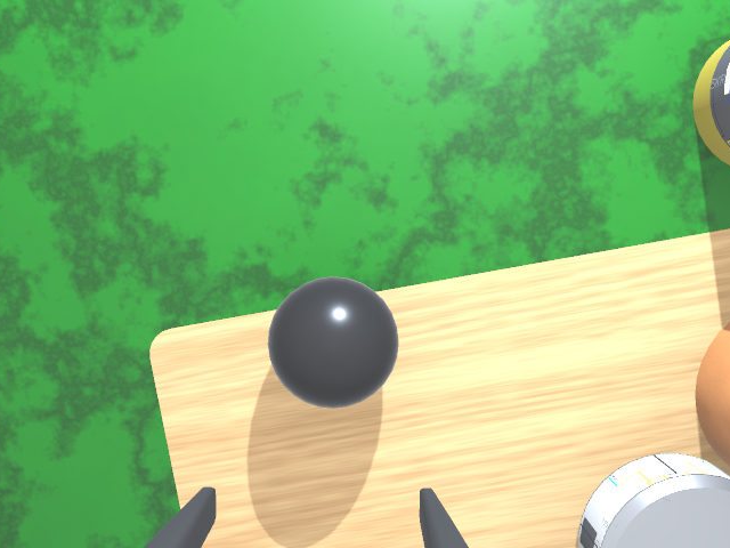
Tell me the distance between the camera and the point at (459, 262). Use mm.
299 mm.
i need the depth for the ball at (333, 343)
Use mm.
245 mm.
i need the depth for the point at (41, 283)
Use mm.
303 mm.
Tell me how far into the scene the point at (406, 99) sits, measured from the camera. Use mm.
294 mm.
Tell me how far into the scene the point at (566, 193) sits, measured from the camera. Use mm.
296 mm.
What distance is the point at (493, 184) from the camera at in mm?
296 mm.
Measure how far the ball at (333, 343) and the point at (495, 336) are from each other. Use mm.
93 mm.
